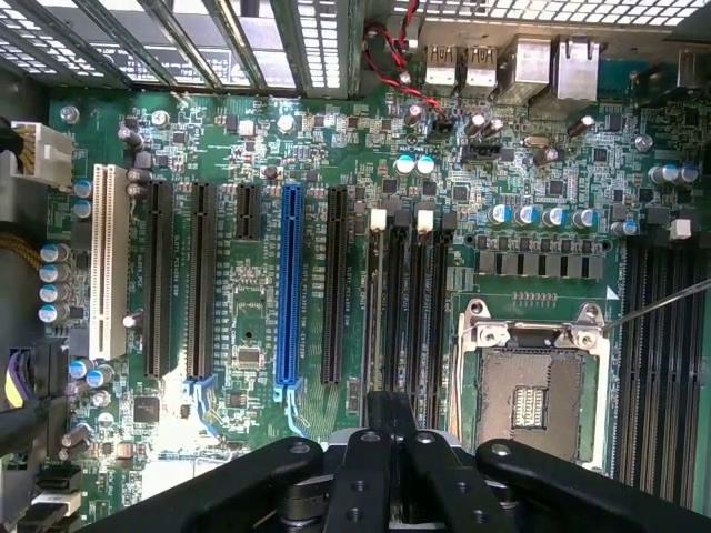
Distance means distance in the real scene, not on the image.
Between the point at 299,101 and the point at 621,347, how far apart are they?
195mm

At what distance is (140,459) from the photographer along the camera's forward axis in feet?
0.681

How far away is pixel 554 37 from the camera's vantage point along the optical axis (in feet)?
0.578

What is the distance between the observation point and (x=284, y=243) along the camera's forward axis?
0.200 m

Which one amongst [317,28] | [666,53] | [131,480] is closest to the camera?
[317,28]

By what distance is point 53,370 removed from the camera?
19.4cm

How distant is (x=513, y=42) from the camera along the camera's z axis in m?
0.181

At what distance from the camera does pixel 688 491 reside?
211 mm

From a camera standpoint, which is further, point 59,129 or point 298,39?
point 59,129

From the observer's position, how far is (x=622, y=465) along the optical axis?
0.212 metres

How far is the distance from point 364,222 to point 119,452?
0.526 feet

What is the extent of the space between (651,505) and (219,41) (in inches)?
7.19

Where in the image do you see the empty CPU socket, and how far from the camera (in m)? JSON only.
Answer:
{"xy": [534, 382], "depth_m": 0.209}

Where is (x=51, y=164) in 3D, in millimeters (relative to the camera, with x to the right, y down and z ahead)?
(-131, -46, 187)

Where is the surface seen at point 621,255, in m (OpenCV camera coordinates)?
(0.129, -0.008, 0.210)

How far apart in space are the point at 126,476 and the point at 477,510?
0.194 meters

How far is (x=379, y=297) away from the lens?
0.205 meters
